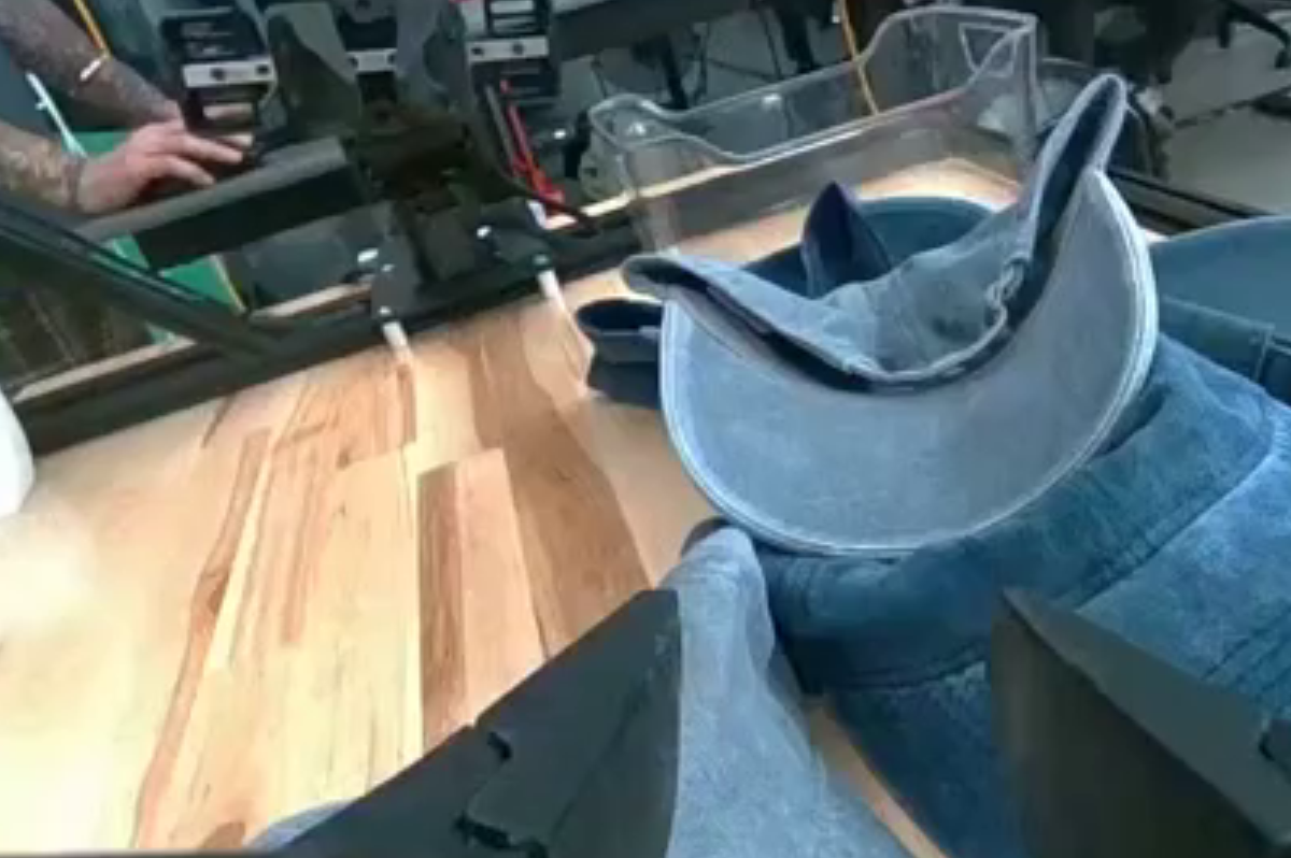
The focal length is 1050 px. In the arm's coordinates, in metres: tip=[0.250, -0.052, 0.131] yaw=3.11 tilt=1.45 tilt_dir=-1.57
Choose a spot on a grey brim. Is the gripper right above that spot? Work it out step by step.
Grey brim: at (843, 469)
Going straight down, the gripper lands: below the image
Error right in the image ≈ -0.006 m
Error up in the image ≈ 0.205 m
Image right, in the arm's axes = (cos(yaw), sin(yaw)) = (cos(3.11), sin(3.11)) = (-1.000, 0.032)
Image up, in the arm's axes = (-sin(yaw), cos(yaw)) = (-0.032, -1.000)
Move = error right · image right + error up · image up = -0.006 · (-1.000, 0.032) + 0.205 · (-0.032, -1.000) = (-0.001, -0.205) m
Goal = tip + move = (0.250, -0.052) + (-0.001, -0.205) = (0.249, -0.257) m
Length of the move = √((-0.001)² + (-0.205)²) = 0.205 m
Lined up (within 0.02 m)? 0.205 ≥ 0.02, so no
